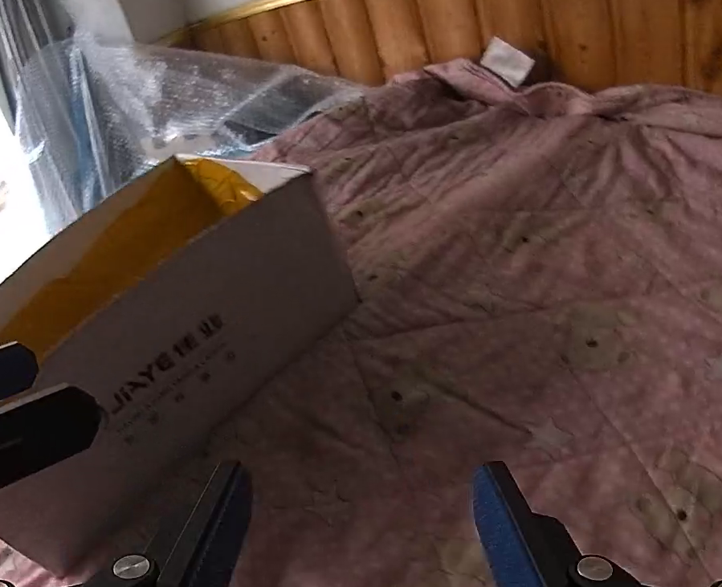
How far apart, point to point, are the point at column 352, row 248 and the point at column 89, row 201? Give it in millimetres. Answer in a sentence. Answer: Measured in 3D, the distance from the point at column 352, row 248 to the point at column 89, row 201 is 754 millimetres.
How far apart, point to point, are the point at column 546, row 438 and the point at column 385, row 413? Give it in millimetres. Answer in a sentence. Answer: Measured in 3D, the distance from the point at column 546, row 438 to the point at column 385, row 413 is 99 millimetres.
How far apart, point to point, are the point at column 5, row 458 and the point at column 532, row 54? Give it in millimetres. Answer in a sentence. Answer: Measured in 3D, the distance from the point at column 5, row 458 to the point at column 532, row 54 is 680 millimetres.
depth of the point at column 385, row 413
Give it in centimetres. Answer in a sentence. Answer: In camera coordinates, the point at column 385, row 413 has a depth of 29.7 centimetres.
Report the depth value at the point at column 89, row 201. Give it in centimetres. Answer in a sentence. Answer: The depth of the point at column 89, row 201 is 93.0 centimetres.
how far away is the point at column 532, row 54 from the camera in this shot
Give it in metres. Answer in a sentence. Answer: The range from the camera to the point at column 532, row 54 is 0.579 metres.
